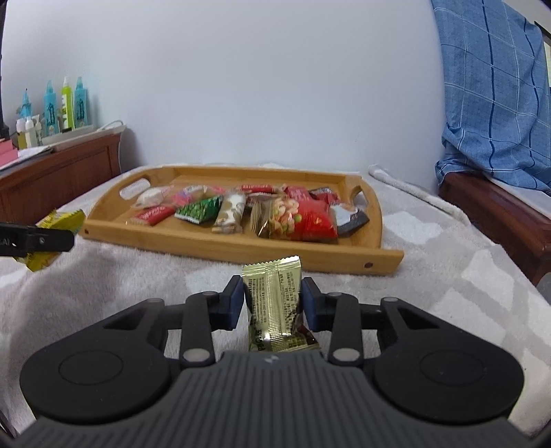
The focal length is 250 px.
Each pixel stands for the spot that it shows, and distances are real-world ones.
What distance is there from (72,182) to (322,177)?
588 millimetres

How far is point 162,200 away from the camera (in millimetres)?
327

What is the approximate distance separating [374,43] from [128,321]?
73.8cm

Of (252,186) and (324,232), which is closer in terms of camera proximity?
(324,232)

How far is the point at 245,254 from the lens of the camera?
231 millimetres

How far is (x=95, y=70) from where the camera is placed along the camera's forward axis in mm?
626

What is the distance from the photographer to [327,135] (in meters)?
0.654

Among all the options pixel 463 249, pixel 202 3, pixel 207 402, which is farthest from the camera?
pixel 202 3

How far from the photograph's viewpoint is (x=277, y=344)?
0.388 feet

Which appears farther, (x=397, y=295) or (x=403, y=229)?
(x=403, y=229)

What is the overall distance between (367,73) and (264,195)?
0.491 metres

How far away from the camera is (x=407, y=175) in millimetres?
663

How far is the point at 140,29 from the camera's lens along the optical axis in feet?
1.832

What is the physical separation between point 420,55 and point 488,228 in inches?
18.94

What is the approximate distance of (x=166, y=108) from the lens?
0.671 metres

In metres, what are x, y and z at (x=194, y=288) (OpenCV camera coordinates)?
(-0.068, 0.060, 0.210)

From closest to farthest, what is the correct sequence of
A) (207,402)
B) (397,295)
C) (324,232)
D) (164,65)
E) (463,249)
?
(207,402) → (397,295) → (324,232) → (463,249) → (164,65)

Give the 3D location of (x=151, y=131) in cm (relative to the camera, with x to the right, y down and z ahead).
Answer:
(-37.9, -27.6, 70.7)

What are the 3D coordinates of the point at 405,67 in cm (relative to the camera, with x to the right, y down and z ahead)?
(35.6, -40.7, 53.0)

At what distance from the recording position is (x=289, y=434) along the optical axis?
33 mm

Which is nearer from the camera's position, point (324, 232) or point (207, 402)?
point (207, 402)

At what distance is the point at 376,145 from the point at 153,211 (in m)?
0.584
